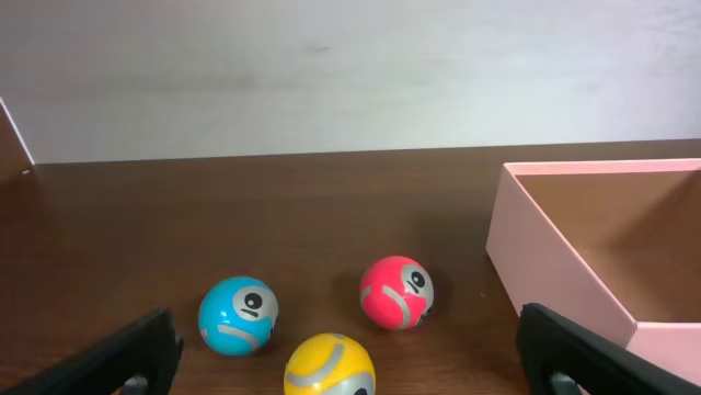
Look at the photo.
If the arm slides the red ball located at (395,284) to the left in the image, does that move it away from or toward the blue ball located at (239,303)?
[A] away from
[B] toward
[B]
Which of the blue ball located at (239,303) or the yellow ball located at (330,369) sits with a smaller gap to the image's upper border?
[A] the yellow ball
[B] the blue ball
[B]
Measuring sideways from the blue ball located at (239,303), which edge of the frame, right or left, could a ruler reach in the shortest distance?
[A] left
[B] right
[A]
